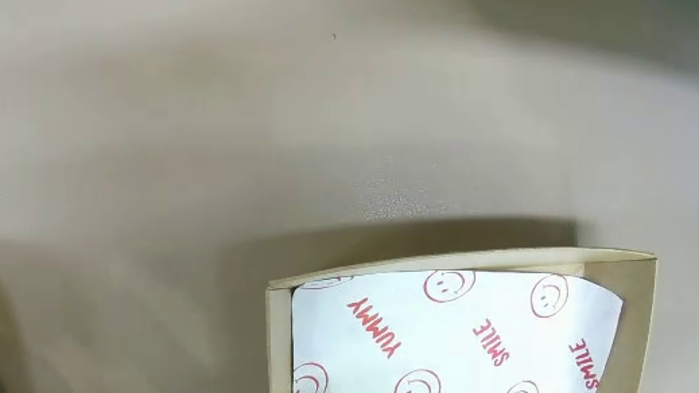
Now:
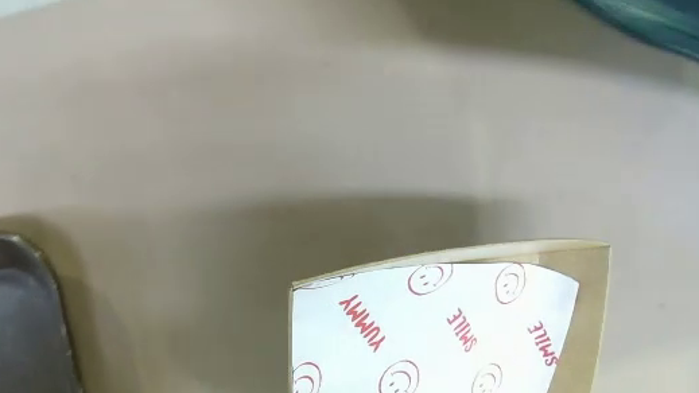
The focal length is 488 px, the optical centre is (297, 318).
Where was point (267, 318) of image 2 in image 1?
[251, 381]
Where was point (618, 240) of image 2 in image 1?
[684, 267]
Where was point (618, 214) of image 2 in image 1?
[686, 235]
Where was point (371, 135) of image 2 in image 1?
[389, 133]
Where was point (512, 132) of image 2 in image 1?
[571, 131]
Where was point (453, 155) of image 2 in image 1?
[498, 161]
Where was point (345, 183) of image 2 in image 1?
[355, 200]
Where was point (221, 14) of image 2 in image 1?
out of view
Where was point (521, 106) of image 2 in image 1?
[582, 98]
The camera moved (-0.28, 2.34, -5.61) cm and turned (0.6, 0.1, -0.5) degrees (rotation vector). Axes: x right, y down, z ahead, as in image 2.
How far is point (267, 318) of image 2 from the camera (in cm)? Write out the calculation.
Match in image 1: (251, 381)
Lens distortion: small
Corrected for the turn = (251, 381) rotated by (-0.6, -0.1, 0.5) degrees = (250, 386)
Disparity in y = 386 - 318 = 68 px
Pixels from centre = 386 - 318 = 68 px
Depth = (focal length · move down - pixels from centre · move ahead) / disparity = (488 · 2.34 - 68 · (-5.61)) / 68 = (1141.92 - (-381.48)) / 68 = 1523.4 / 68 = 22.4 cm
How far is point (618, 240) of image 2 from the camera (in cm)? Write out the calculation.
Match in image 1: (684, 267)
Lens distortion: too large to triangulate
Depth by eye ≈ 22.7 cm
